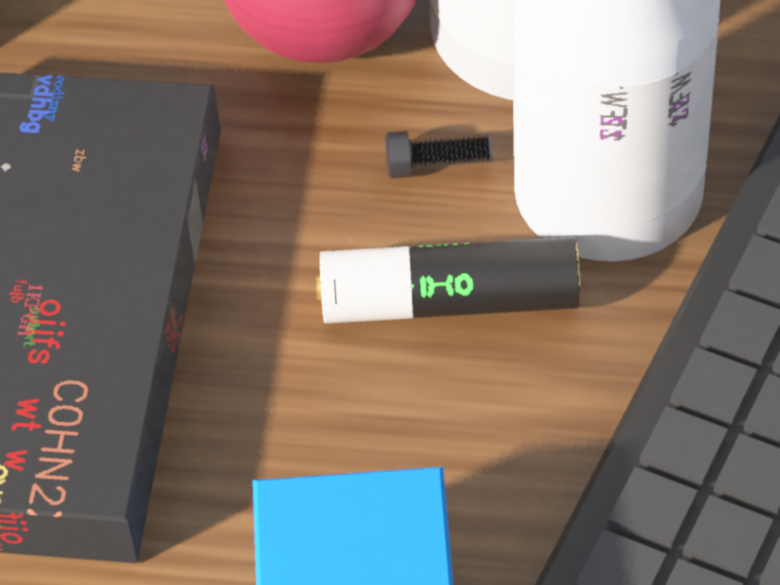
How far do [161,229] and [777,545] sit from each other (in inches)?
6.90

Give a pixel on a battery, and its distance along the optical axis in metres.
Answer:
(448, 280), 0.668 metres

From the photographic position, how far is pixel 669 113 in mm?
647

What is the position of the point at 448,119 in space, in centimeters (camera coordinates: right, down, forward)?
(1.6, -4.7, 72.0)

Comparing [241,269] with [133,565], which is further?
[241,269]

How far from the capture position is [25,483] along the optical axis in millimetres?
633

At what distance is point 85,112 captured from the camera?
700 mm

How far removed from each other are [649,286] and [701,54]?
7.2 centimetres

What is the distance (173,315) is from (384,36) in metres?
0.102

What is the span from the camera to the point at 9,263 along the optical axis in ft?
2.203

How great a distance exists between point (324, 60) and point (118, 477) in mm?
143

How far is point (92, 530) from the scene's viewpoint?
2.071ft

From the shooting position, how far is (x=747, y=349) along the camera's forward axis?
65.1 centimetres

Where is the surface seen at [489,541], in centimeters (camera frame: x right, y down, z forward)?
(2.4, 6.0, 64.2)

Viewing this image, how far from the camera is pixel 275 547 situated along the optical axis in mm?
593

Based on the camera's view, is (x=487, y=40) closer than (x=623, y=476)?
No

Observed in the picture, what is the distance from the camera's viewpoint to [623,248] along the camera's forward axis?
2.250ft
